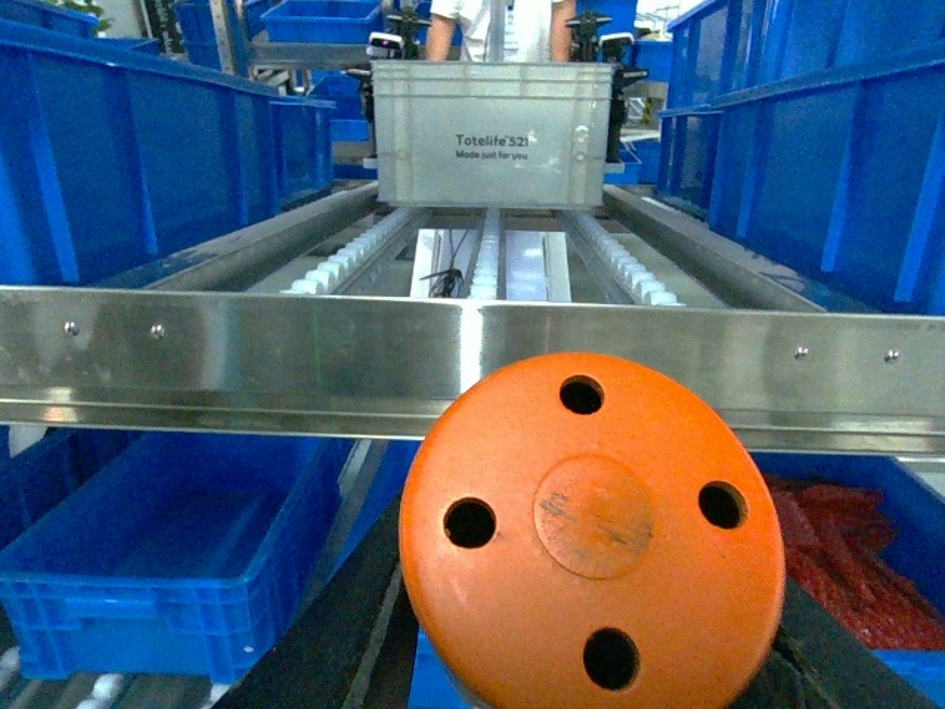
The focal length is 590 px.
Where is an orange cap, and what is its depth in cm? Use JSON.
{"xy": [591, 525], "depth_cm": 6.5}
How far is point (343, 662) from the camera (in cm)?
6.3
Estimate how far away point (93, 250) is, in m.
0.425
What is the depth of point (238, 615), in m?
0.675
